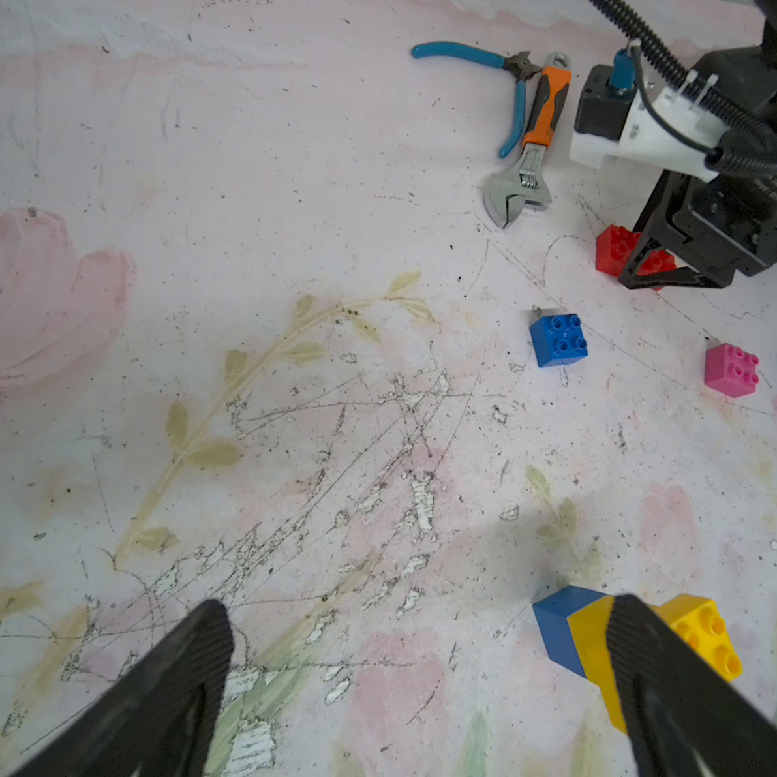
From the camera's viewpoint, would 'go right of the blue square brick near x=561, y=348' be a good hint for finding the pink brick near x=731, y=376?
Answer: yes
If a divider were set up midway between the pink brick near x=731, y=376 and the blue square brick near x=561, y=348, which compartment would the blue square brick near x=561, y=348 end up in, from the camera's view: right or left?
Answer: left
